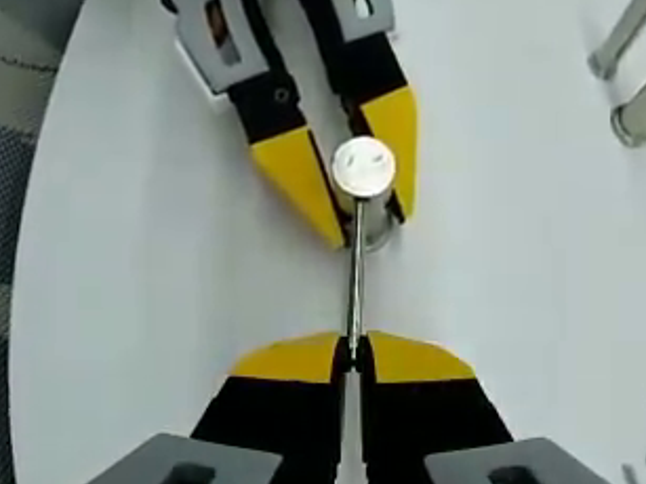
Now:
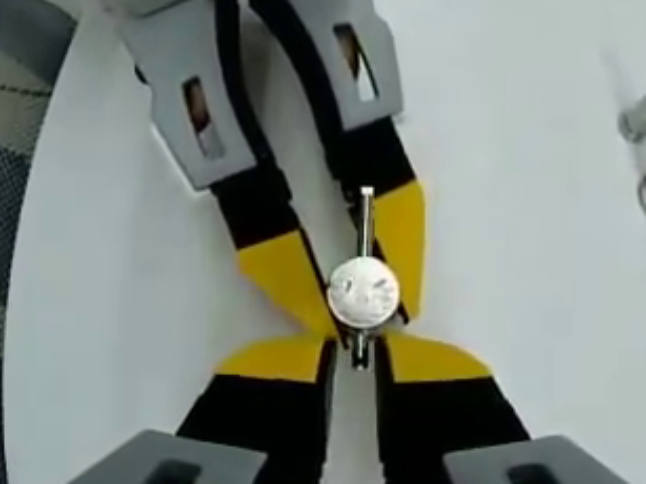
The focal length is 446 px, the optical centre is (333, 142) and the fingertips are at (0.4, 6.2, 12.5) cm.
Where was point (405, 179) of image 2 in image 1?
[397, 84]
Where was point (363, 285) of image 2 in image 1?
[364, 159]
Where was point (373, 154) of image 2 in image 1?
[370, 66]
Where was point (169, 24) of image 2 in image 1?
out of view
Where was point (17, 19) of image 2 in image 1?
out of view
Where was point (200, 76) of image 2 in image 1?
out of view
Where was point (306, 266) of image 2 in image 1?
[312, 161]
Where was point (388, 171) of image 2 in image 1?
[383, 77]
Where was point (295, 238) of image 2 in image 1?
[303, 135]
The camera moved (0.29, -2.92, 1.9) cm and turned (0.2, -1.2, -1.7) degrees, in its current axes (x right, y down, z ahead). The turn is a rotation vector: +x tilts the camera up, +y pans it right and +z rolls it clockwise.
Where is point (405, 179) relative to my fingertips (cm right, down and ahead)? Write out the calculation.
In image 1: (397, 84)
Lens distortion: small
Corrected for the turn = (397, 84) rotated by (-0.2, 1.2, 1.7) degrees = (408, 87)
Disparity in y = 87 − 179 = -92 px
Pixels from centre = 87 − 142 = -55 px
Depth = (focal length × move down − pixels from centre × move ahead) ÷ disparity = (446 × (-2.92) − (-55) × 1.9) ÷ (-92) = (-1302.32 − (-104.5)) ÷ (-92) = -1197.82 ÷ (-92) = 13.0 cm
Right of the camera = (x − centre x) × depth ÷ focal length = (405 − 333) × 13.0 ÷ 446 = 2.1 cm
Down from the camera = (y − centre y) × depth ÷ focal length = (179 − 142) × 13.0 ÷ 446 = 1.1 cm
Offset = (right, down, depth) − fingertips = (2.1, 1.1, 13.0) − (0.4, 6.2, 12.5) = (1.7, -5.1, 0.5) cm
Between the fingers? no
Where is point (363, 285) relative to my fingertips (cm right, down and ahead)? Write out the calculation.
In image 1: (364, 159)
Lens distortion: small
Corrected for the turn = (364, 159) rotated by (-0.2, 1.2, 1.7) degrees = (373, 162)
Disparity in y = 162 − 285 = -123 px
Pixels from centre = 162 − 142 = 20 px
Depth = (focal length × move down − pixels from centre × move ahead) ÷ disparity = (446 × (-2.92) − 20 × 1.9) ÷ (-123) = (-1302.32 − 38) ÷ (-123) = -1340.32 ÷ (-123) = 10.9 cm
Right of the camera = (x − centre x) × depth ÷ focal length = (363 − 333) × 10.9 ÷ 446 = 0.7 cm
Down from the camera = (y − centre y) × depth ÷ focal length = (285 − 142) × 10.9 ÷ 446 = 3.5 cm
Offset = (right, down, depth) − fingertips = (0.7, 3.5, 10.9) − (0.4, 6.2, 12.5) = (0.3, -2.7, -1.6) cm
Between the fingers? no
